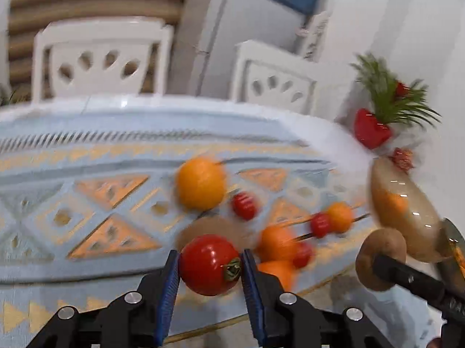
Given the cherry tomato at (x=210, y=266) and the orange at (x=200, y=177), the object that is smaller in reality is the cherry tomato.
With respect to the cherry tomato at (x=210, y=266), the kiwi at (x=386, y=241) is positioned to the right in the frame.
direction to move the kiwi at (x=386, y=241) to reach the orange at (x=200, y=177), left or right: left
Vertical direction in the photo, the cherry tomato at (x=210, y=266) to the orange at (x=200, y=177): up.
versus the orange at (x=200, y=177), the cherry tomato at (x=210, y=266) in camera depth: closer
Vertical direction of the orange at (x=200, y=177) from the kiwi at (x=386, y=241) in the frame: up
